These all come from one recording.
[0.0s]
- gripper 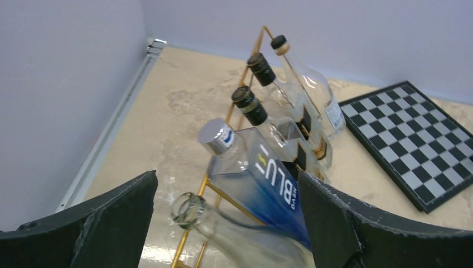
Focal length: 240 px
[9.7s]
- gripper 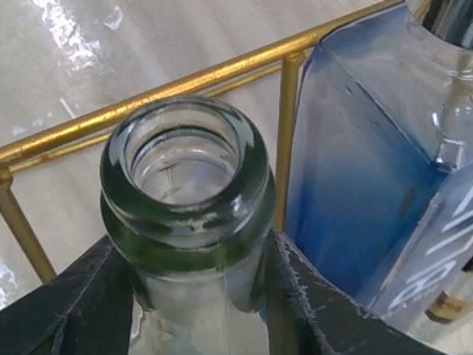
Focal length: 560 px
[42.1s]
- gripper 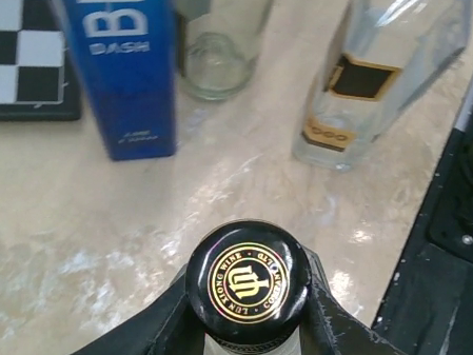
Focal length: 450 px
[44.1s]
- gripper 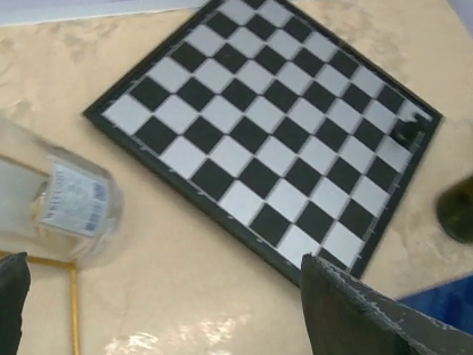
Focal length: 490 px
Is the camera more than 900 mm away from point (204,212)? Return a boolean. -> False
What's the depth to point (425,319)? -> 98 mm.
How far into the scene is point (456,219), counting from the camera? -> 568 mm.
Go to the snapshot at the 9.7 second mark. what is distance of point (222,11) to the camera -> 361 mm.
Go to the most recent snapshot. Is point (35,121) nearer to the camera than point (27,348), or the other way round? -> Point (27,348).
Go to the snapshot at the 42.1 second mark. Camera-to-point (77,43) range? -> 258 mm.
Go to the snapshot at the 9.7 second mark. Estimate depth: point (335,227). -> 190 mm.
